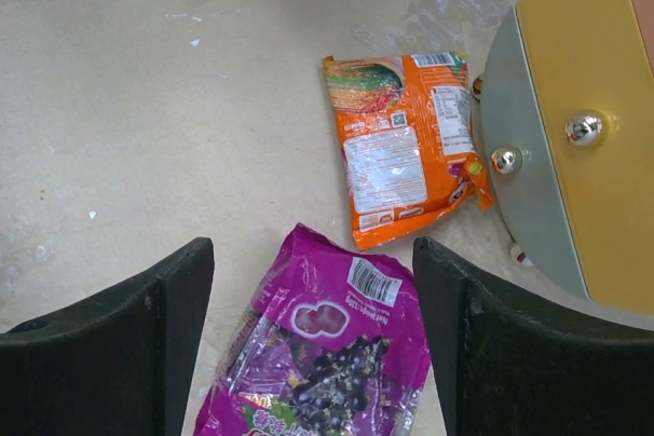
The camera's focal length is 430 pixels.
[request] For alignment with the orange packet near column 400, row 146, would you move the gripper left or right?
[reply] I'm going with right.
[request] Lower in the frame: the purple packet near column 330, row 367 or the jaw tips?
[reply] The purple packet near column 330, row 367 is lower in the frame.
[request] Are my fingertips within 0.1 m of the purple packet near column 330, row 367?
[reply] Nope
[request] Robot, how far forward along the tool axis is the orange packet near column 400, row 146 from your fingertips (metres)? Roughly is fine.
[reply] About 0.17 m, forward only.
